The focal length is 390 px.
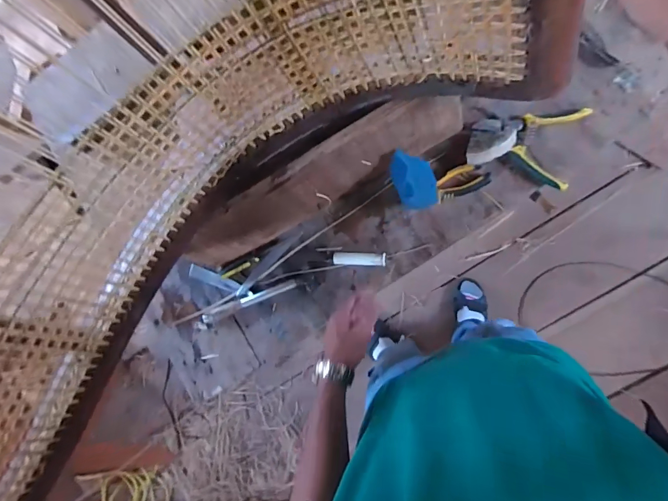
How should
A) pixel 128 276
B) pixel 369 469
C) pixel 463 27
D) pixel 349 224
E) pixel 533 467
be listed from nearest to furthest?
pixel 533 467 < pixel 369 469 < pixel 463 27 < pixel 128 276 < pixel 349 224

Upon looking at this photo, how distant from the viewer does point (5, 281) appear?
1.518 feet

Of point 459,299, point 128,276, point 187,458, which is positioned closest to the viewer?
point 128,276

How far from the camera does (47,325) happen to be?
0.514 meters

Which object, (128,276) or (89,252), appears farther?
(128,276)

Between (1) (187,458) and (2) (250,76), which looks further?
(1) (187,458)

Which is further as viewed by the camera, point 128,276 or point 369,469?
point 128,276

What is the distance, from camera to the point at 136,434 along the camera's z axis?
64.78 inches

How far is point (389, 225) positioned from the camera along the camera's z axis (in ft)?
2.324

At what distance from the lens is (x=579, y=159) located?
113.6 cm

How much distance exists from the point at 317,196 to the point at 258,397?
1.111 meters

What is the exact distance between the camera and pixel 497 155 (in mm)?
641

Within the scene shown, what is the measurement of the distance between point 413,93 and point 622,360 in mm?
1165

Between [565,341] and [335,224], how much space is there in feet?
3.344

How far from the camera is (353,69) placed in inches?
20.42

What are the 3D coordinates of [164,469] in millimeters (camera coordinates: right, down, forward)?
(-696, 910, 1650)

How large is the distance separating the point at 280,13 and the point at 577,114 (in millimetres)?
494

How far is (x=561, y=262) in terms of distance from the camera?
1237 mm

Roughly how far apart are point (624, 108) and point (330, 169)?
1.612ft

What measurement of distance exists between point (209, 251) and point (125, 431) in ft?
4.434

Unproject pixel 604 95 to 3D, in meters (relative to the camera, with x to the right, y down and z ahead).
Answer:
(0.449, -0.256, 0.622)

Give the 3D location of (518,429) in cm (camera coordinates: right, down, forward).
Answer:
(15.6, 15.1, 31.6)

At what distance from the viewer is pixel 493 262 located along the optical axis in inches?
52.23
